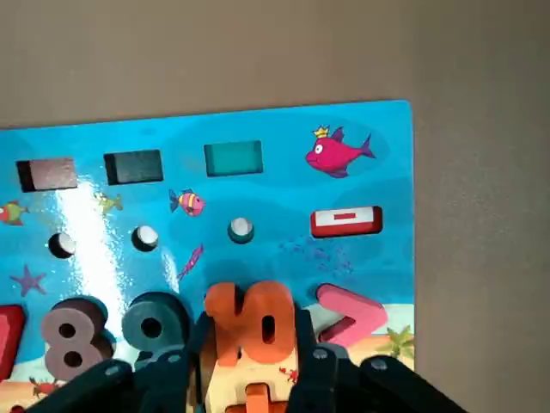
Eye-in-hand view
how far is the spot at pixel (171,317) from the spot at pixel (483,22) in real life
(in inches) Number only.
7.8
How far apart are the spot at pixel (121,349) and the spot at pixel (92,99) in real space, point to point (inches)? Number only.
4.8
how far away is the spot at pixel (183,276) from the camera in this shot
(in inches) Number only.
6.4
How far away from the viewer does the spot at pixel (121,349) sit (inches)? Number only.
6.6
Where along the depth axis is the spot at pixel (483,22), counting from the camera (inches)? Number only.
5.9
